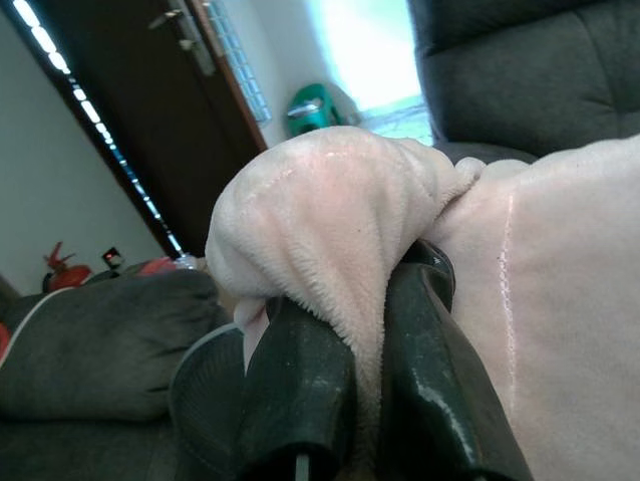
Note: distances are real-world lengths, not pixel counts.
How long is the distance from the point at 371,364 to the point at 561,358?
0.055 metres

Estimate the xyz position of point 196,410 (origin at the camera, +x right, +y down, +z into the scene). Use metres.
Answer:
(-0.177, 0.241, 0.577)

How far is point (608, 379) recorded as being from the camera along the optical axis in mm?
85

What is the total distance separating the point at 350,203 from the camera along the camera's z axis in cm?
6.8

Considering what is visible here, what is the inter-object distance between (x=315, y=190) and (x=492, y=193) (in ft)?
0.213

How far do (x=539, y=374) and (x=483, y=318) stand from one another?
1.7cm

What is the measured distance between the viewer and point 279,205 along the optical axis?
6.7 centimetres

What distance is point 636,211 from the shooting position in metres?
0.092

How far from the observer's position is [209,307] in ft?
2.464

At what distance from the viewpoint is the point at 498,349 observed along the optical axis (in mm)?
95

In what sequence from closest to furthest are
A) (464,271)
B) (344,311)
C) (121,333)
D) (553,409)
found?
(344,311), (553,409), (464,271), (121,333)

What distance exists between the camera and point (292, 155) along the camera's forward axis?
0.234 ft

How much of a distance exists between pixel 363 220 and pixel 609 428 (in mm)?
67

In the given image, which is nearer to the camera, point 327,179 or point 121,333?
point 327,179

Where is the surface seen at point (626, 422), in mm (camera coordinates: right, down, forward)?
(61, 36, 81)

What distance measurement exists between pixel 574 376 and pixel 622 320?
1.6 cm

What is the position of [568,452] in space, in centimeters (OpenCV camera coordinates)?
(5.0, 4.3, 8.2)

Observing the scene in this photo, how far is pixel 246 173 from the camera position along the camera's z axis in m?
0.074

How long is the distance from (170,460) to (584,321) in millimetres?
675

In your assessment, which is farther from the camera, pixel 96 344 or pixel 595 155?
pixel 96 344

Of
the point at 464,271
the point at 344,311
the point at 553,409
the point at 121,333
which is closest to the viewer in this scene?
the point at 344,311

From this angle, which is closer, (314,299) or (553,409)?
(314,299)

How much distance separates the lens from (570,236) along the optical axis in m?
0.098
